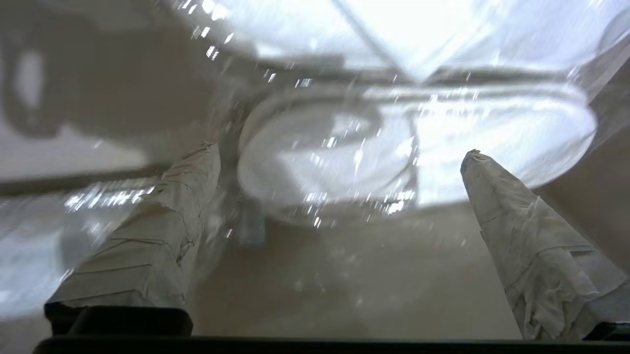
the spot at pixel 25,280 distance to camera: 6.6 inches
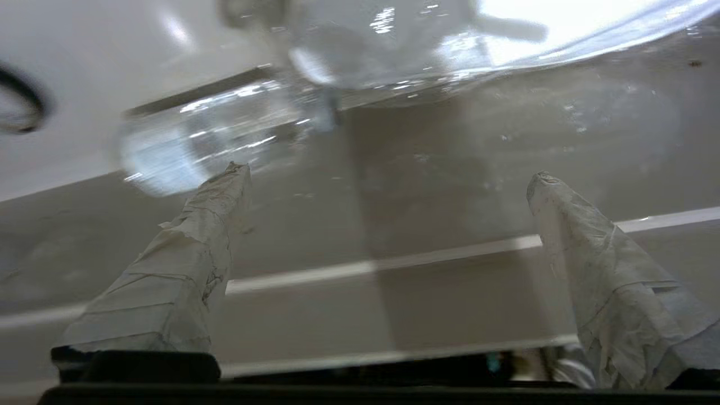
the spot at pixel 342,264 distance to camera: 10.0 inches
